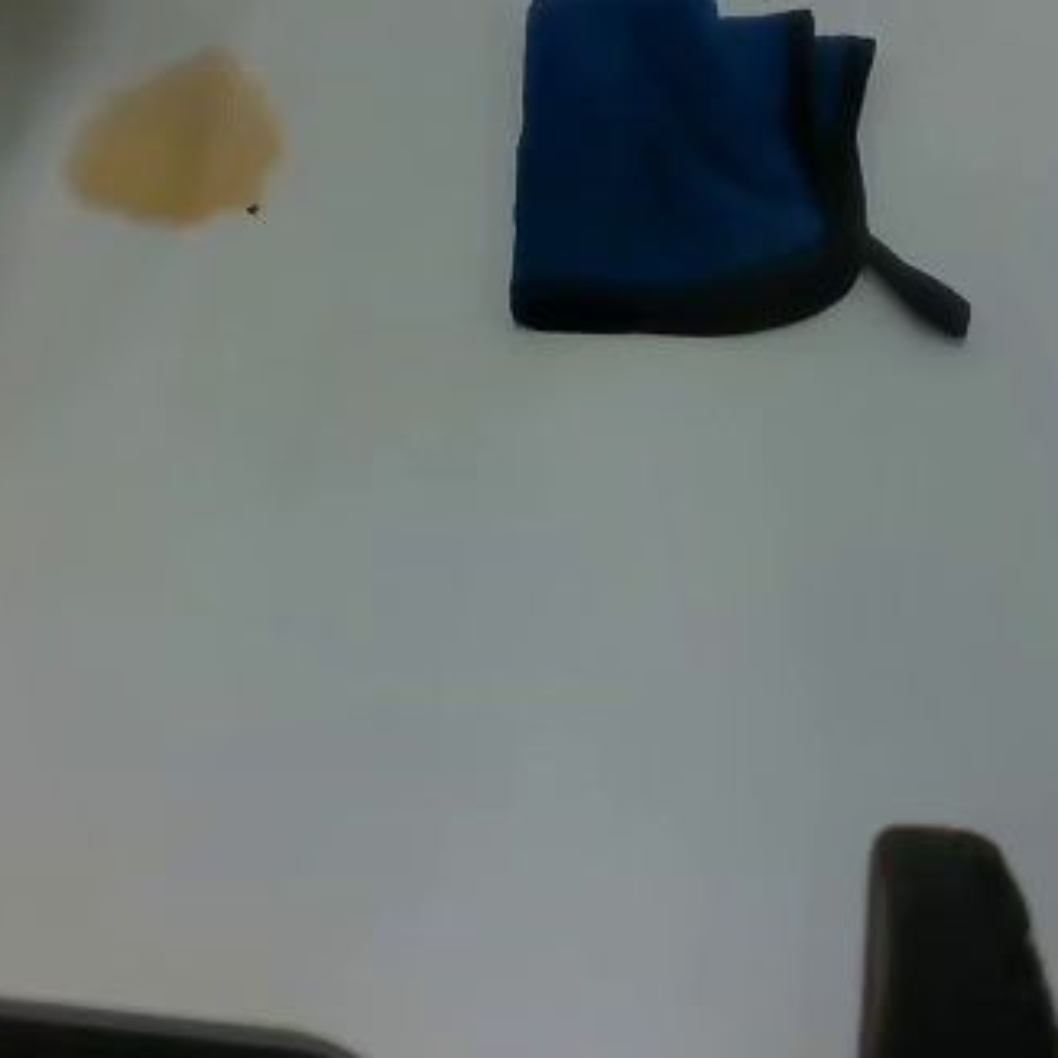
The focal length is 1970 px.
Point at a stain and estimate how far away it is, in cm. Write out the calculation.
Position in the image: (180, 150)
Opposite edges: (90, 203), (273, 111)
Apparent span = √((273 - 90)² + (203 - 111)²) = 205 px
Real span ≈ 6.3 cm
Distance from the camera = focal length × real span / apparent span = 1970 × 6.3 / 205 = 60.5 cm
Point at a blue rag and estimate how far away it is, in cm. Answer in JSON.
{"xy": [686, 163], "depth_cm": 58.9}
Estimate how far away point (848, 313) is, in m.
0.57
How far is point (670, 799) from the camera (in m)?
0.49
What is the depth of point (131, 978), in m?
0.47
